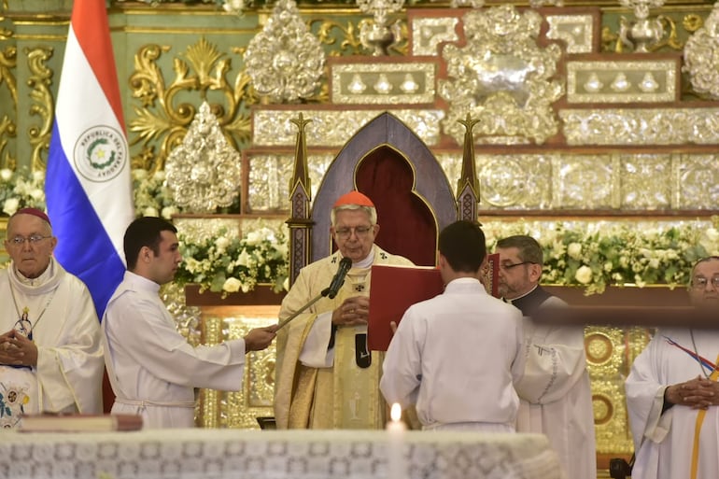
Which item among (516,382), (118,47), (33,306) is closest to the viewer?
(516,382)

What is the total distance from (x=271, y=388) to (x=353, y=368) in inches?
162

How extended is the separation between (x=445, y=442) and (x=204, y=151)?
32.6 ft

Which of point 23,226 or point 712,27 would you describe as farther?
point 712,27

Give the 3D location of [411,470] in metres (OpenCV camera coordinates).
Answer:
(0.16, 0.73, 7.52)

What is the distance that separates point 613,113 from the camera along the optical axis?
16.9m

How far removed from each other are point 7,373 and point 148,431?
435 centimetres

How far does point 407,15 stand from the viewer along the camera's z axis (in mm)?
18337

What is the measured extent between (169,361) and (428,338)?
1.69 metres

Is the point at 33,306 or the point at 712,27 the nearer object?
the point at 33,306

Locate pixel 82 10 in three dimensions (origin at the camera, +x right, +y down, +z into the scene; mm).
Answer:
(-2029, -1677, 17340)

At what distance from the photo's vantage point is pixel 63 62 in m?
17.7

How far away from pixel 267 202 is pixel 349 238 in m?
5.40

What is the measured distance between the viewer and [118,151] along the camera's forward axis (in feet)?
54.6

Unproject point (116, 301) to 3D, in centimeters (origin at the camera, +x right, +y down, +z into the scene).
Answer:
(-113, 29, 1103)

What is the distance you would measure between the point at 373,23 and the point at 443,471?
11.0 meters

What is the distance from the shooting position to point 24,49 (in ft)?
63.9

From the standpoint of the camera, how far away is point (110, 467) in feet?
24.9

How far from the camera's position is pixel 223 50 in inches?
770

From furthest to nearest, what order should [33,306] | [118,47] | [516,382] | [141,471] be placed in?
[118,47], [33,306], [516,382], [141,471]

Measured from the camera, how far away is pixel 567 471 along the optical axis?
1176 cm

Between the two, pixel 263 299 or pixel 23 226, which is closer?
pixel 23 226

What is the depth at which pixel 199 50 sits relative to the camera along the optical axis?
19.5 metres
